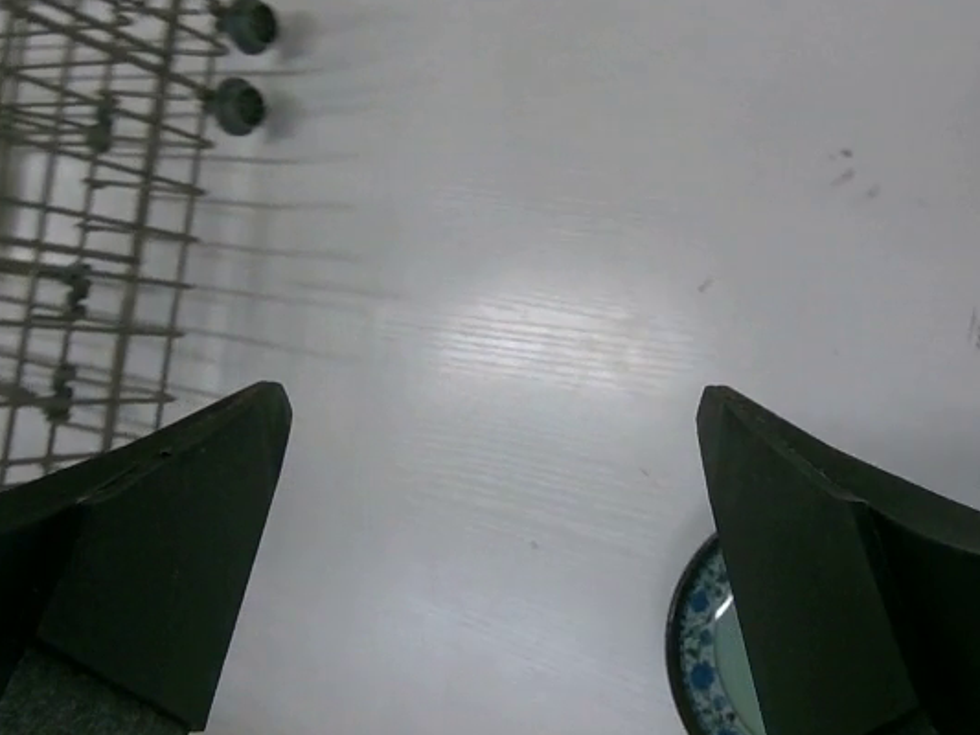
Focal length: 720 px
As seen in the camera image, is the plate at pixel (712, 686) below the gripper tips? Yes.
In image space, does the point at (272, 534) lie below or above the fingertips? Below.
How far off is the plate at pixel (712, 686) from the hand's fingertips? Roughly 25.8 centimetres.
